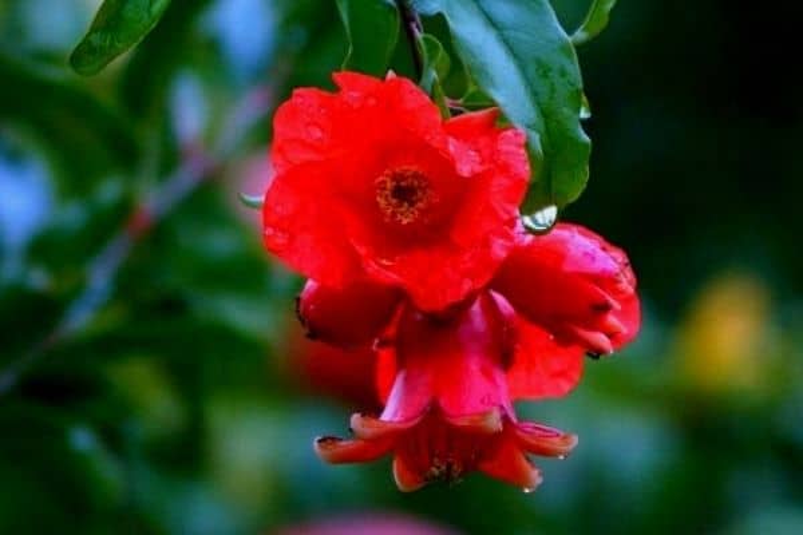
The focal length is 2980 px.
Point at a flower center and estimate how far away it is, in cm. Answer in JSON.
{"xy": [403, 194], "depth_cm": 57.7}
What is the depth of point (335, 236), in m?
0.563
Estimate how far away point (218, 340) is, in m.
0.789
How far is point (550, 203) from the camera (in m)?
0.556
